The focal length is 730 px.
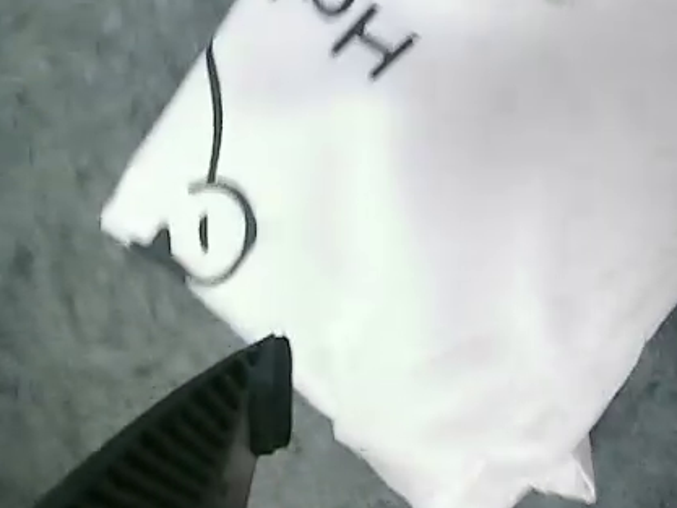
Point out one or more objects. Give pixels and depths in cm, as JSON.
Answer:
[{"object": "white shirt", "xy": [512, 211], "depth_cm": 21.3}]

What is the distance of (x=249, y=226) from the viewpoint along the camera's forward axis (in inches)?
8.93

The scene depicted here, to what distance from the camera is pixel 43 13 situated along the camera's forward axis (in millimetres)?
248

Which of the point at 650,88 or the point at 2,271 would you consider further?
the point at 2,271

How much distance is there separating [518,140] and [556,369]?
67 millimetres

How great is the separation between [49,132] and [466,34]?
0.141 metres

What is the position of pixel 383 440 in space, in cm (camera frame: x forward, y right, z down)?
(22.1, 1.4, 5.6)

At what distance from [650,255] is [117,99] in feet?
0.568

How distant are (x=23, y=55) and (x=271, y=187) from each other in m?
0.101

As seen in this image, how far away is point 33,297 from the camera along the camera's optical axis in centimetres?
24.9

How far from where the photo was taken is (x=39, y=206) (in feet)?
0.815

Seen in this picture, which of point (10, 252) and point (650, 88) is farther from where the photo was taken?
point (10, 252)

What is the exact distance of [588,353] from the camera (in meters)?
0.211

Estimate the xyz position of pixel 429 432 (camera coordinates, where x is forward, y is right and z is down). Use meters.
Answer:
(0.217, 0.027, 0.053)

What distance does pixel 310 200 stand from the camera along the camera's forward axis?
22.3cm

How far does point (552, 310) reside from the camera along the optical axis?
20.9cm

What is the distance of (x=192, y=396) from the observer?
0.114 metres
